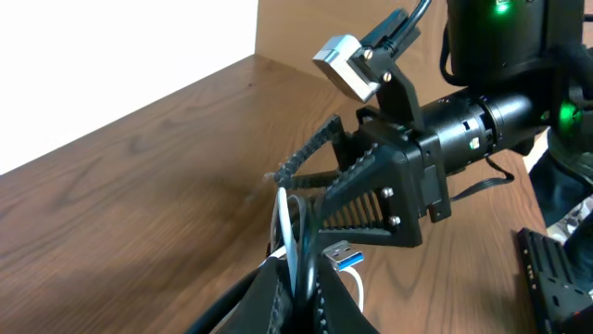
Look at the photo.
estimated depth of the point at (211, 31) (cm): 71
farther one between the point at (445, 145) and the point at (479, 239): point at (479, 239)
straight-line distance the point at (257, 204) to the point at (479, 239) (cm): 37
